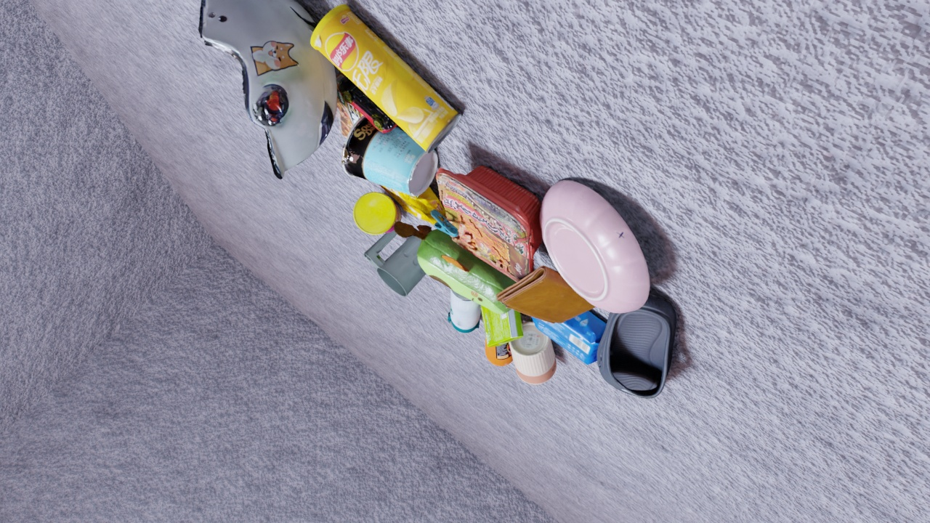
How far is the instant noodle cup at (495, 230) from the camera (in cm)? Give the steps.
Edge pixels: (435, 176), (541, 243)
True size ≈ 18.1 cm
Apparent size = √((541 − 435)² + (243 − 176)²) = 125 px
Focal length ≈ 670 px
Depth = focal length × true size ÷ apparent size = 670 × 18.1 ÷ 125 = 97.0 cm
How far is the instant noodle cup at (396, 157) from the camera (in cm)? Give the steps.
Edge pixels: (346, 140), (436, 172)
True size ≈ 14.8 cm
Apparent size = √((436 − 346)² + (172 − 140)²) = 96 px
Depth = focal length × true size ÷ apparent size = 670 × 14.8 ÷ 96 = 103.3 cm
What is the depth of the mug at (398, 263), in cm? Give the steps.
Edge pixels: (379, 238), (420, 280)
True size ≈ 12.2 cm
Apparent size = √((420 − 379)² + (280 − 238)²) = 59 px
Depth = focal length × true size ÷ apparent size = 670 × 12.2 ÷ 59 = 138.5 cm
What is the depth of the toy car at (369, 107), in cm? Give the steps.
Edge pixels: (337, 77), (392, 129)
True size ≈ 11.3 cm
Apparent size = √((392 − 337)² + (129 − 77)²) = 76 px
Depth = focal length × true size ÷ apparent size = 670 × 11.3 ÷ 76 = 99.6 cm
